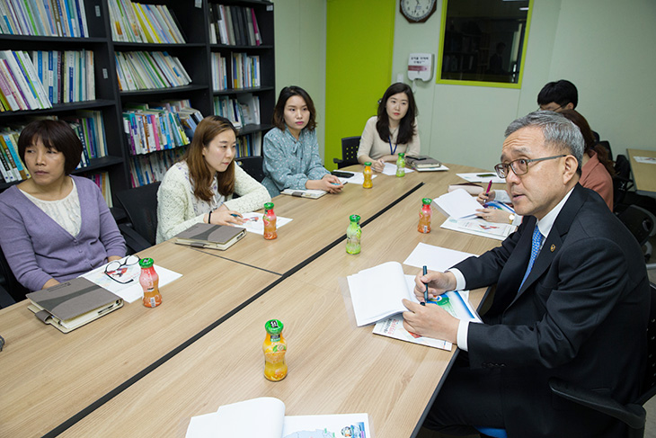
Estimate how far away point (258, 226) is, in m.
2.398
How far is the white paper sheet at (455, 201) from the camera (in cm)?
269.5
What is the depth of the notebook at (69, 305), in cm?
147.9
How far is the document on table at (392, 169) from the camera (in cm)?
363.3
